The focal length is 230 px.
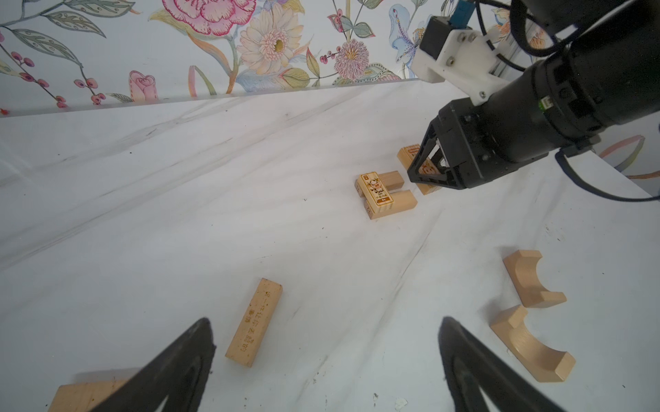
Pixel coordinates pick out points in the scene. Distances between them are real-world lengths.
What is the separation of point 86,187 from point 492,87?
1.633 feet

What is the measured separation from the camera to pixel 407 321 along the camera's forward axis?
263mm

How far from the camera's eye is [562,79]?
141 millimetres

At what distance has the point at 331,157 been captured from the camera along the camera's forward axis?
40.6 cm

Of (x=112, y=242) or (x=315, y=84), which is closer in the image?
(x=112, y=242)

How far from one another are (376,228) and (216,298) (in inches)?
8.56

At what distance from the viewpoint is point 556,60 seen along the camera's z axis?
0.142m

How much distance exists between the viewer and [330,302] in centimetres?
26.7

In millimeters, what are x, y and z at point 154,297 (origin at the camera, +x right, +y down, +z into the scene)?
(-189, 100, 254)

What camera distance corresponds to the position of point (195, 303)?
25.4cm

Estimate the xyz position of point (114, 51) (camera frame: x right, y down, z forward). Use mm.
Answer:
(-381, -248, 414)

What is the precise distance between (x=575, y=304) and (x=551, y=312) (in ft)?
0.133

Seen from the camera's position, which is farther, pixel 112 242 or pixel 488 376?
pixel 112 242

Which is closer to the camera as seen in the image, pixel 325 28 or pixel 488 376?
pixel 488 376

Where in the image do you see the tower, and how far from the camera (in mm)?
(378, 194), 329 mm

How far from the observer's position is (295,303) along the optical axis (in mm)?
263

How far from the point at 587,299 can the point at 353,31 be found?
59.4 cm

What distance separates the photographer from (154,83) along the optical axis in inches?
18.38
